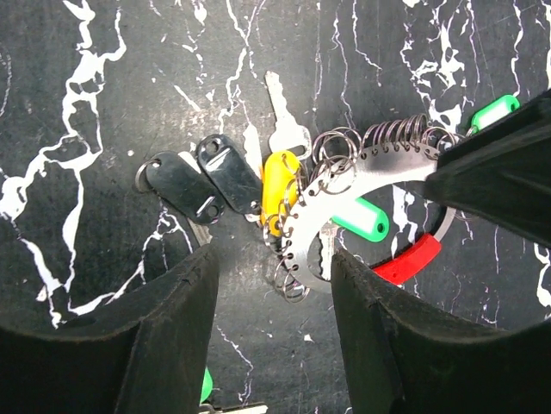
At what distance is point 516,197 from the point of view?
155mm

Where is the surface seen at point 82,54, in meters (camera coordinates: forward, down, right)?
(0.181, -0.074, -0.094)

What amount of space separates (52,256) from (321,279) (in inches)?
5.79

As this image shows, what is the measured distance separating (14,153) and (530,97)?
1.091 feet

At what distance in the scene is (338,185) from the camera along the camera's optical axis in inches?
8.57

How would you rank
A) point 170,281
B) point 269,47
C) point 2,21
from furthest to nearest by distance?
point 269,47 → point 2,21 → point 170,281

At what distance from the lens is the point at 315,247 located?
0.749 feet

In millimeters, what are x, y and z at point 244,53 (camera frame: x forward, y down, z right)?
(205, -84, -17)

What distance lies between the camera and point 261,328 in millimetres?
223

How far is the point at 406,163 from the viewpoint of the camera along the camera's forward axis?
9.30 inches

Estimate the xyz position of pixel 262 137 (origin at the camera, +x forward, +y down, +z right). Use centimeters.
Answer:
(21.2, -3.9, -0.7)

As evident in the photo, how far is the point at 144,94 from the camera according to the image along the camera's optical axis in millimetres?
191

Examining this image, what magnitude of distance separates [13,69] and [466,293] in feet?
1.013

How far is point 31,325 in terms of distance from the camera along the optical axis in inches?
7.30

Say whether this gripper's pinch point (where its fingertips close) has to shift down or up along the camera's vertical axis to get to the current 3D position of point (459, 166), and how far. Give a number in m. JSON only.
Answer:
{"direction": "up", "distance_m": 0.037}

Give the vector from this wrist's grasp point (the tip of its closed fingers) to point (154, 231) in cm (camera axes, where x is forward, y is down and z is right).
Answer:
(5.0, -0.6, -6.4)

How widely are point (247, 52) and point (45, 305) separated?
16.9 cm

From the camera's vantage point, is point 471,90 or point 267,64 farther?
point 471,90

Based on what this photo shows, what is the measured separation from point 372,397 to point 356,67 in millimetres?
194

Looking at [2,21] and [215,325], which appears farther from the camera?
[215,325]

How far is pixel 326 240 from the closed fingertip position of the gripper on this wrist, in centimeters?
8.6

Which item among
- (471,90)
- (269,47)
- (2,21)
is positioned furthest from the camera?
(471,90)

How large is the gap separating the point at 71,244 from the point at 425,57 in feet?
0.783

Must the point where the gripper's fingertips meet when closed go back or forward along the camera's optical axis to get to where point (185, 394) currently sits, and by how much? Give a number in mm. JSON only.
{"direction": "back", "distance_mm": 52}

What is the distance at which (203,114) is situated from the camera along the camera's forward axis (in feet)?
0.660

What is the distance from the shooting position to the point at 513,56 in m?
0.264

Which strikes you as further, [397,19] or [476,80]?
[476,80]
